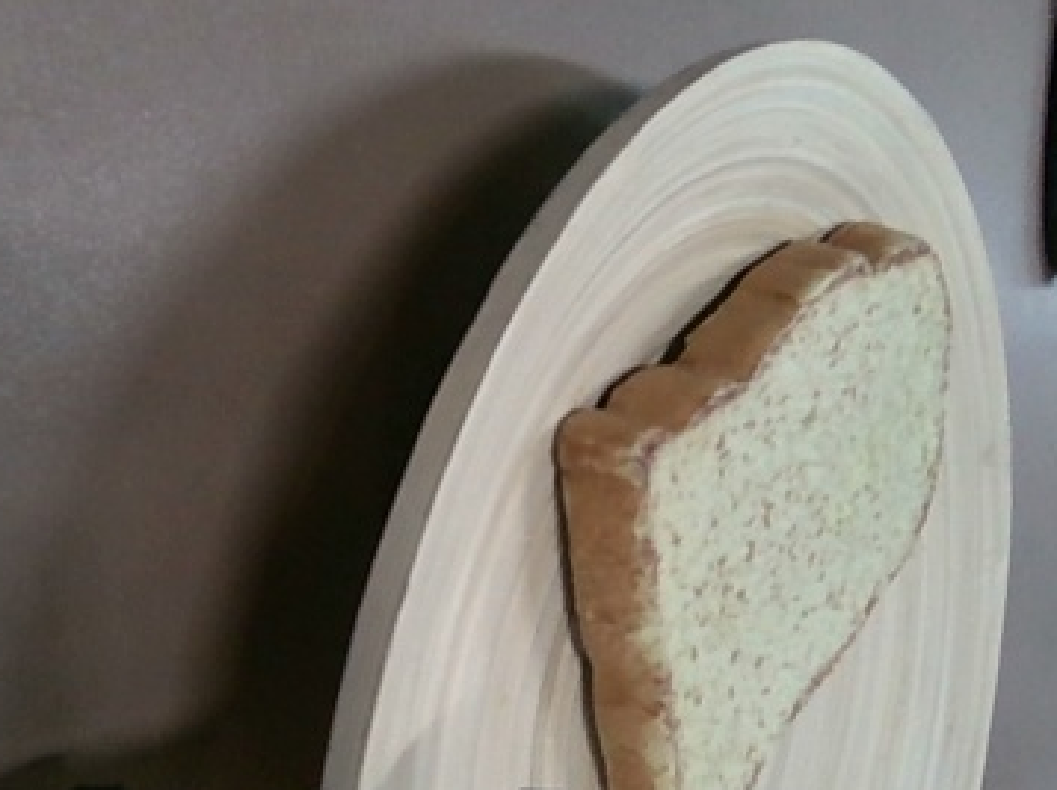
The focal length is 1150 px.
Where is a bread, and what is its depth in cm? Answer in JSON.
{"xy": [747, 486], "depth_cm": 23.9}
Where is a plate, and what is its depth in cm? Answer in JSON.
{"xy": [792, 140], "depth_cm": 23.9}
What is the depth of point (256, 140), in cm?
18.4
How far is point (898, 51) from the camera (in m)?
0.393
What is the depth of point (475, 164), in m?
0.227
